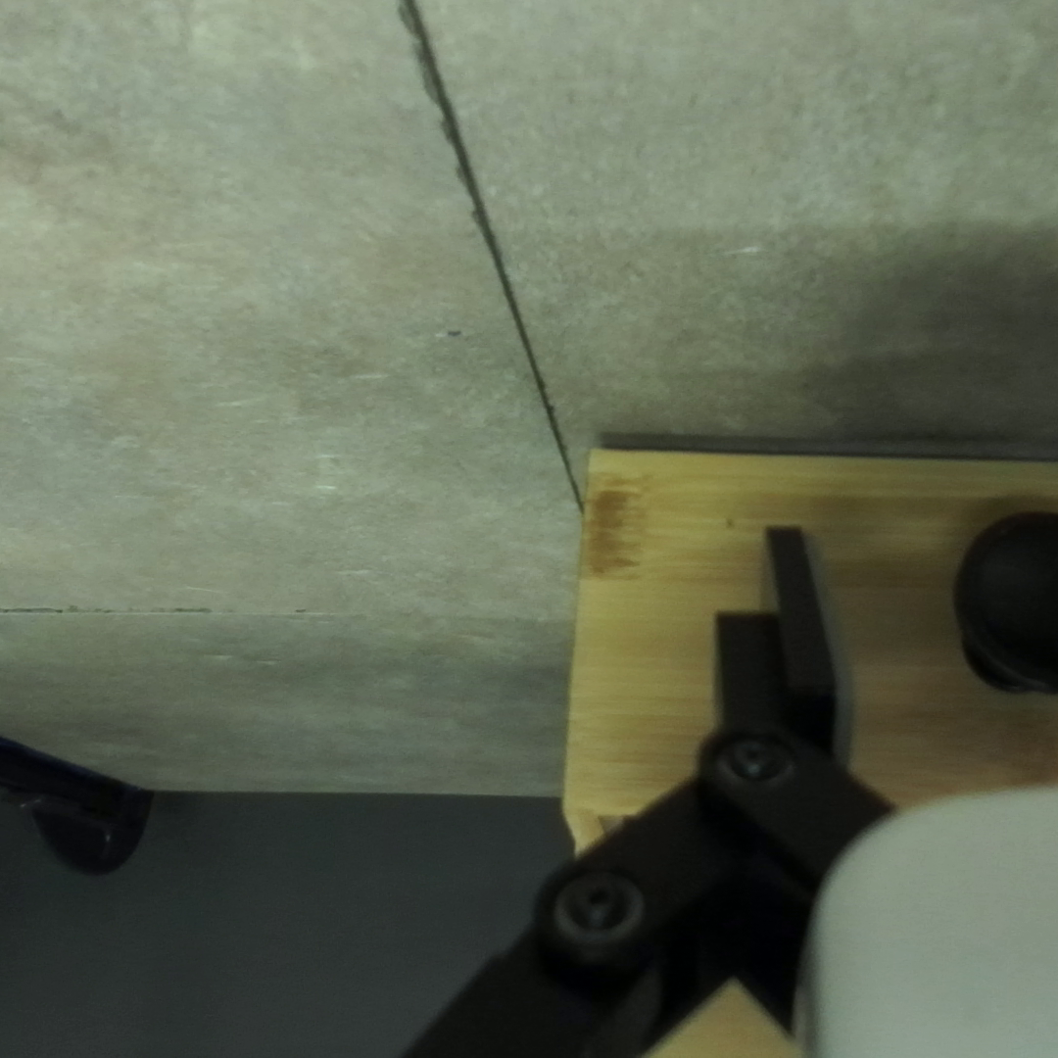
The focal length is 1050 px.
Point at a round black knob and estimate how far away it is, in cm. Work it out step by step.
Position in the image: (1051, 599)
Opposite edges: (1051, 512), (1051, 693)
Size in pixels = 693 - 512 = 181 px
Actual size ≈ 3.0 cm
Depth = focal length · actual size / size in pixels = 1050 · 3.0 / 181 = 17.4 cm
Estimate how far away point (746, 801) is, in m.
0.104
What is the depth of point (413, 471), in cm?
22.7
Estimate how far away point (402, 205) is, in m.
0.150
